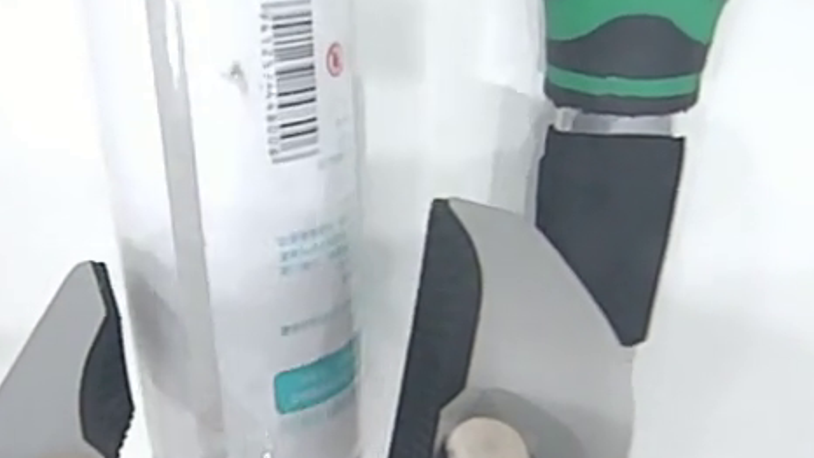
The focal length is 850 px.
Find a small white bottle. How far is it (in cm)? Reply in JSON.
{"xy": [217, 4], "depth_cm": 8.4}
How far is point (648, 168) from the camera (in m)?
0.123
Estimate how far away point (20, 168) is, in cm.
17.2
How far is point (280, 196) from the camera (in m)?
0.093
